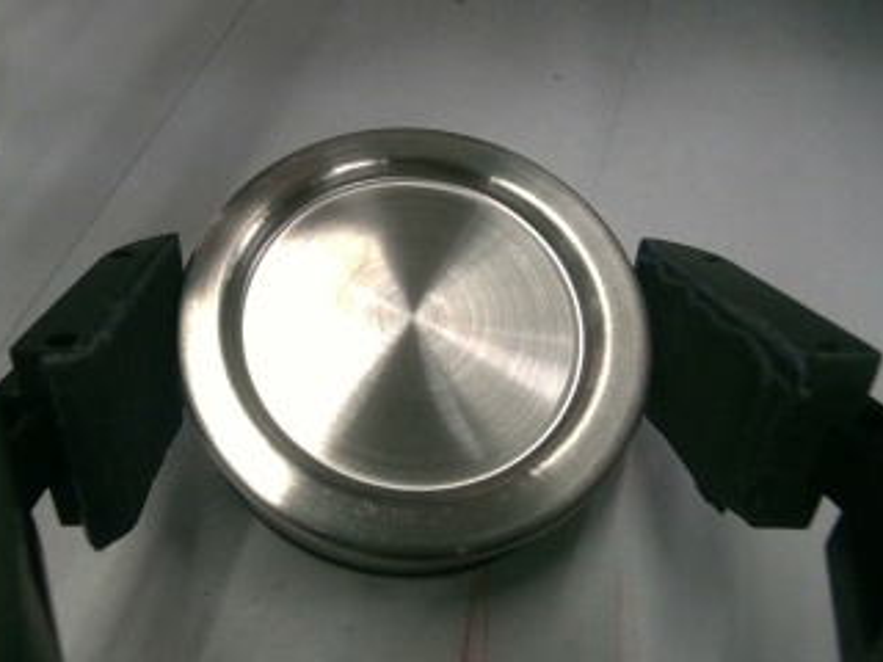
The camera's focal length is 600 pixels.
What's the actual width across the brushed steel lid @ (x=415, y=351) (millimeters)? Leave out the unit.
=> 65
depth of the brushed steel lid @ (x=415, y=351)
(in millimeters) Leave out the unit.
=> 83
